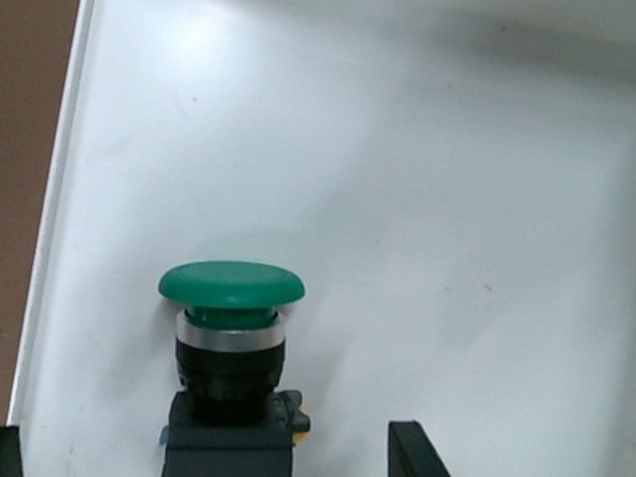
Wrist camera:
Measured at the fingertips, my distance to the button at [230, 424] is 1 centimetre.
